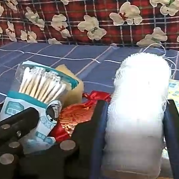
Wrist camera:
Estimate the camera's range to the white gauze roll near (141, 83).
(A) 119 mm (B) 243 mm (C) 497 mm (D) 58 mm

A

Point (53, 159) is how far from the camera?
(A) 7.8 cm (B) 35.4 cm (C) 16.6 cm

A

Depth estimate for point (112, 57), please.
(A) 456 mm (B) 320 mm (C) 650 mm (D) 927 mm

A

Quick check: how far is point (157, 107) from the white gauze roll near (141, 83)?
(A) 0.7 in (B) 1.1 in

A

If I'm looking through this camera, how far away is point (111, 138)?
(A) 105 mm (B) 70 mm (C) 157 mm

A

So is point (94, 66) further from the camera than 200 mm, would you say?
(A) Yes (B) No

A

